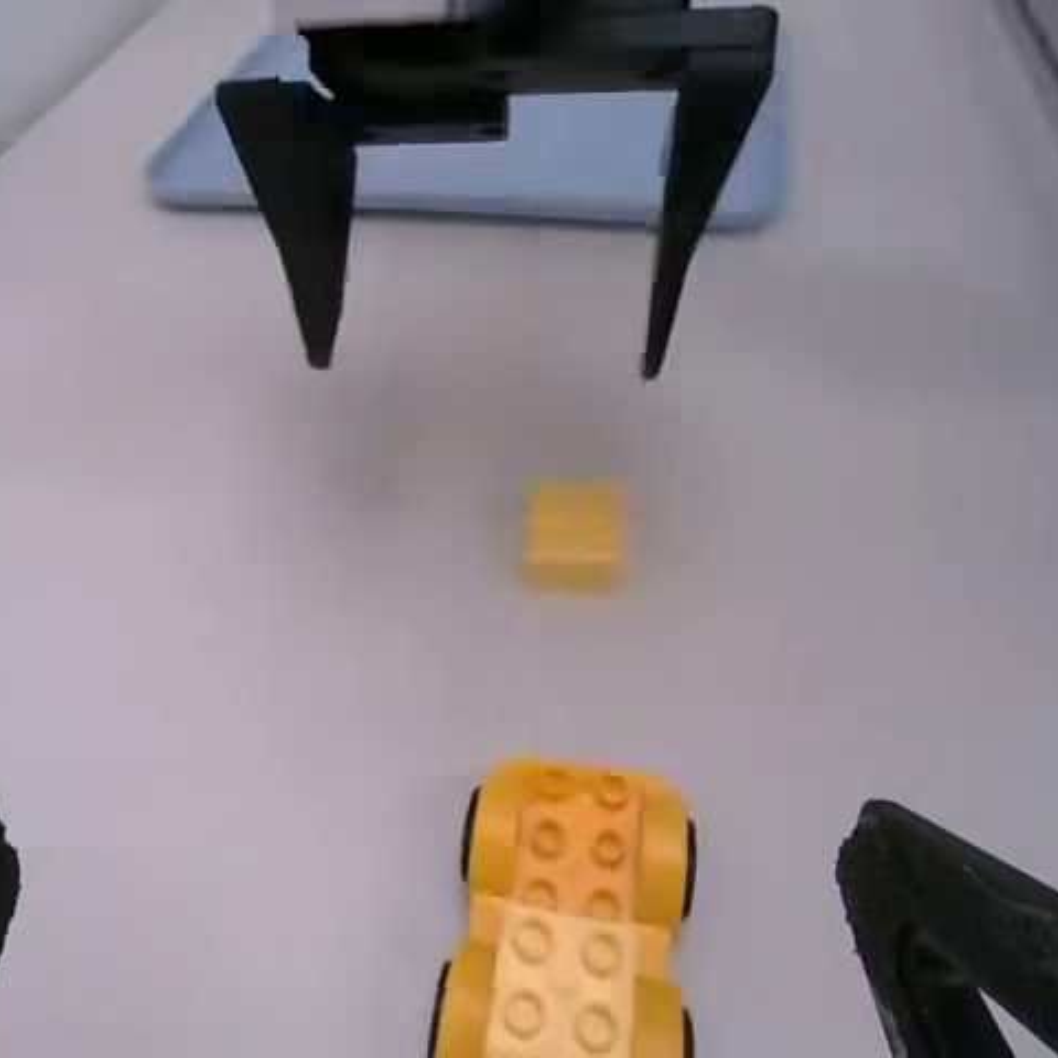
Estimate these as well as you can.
1. How much jaw opening does the small block at (574, 536) require (cm)?
3.6
2. Camera-wise, the paler block at (560, 977) or the small block at (574, 536), which is closer?
paler block
